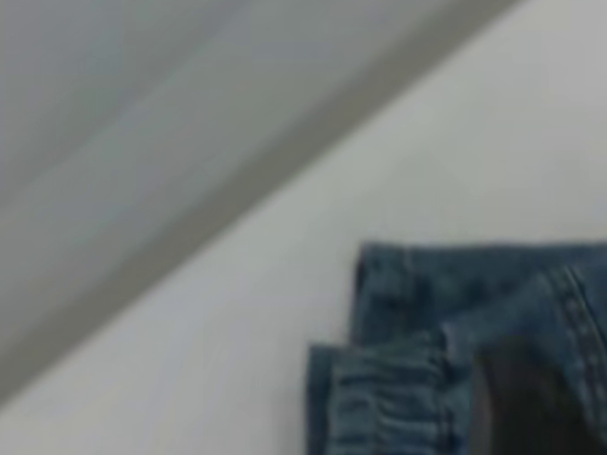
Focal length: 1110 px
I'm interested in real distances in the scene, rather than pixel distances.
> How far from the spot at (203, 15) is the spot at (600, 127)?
0.188 metres
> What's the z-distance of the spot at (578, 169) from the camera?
0.504 metres
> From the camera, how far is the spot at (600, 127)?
0.513 metres
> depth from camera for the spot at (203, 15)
0.503 metres
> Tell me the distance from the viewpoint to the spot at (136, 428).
0.465 metres
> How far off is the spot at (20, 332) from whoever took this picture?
0.497 metres
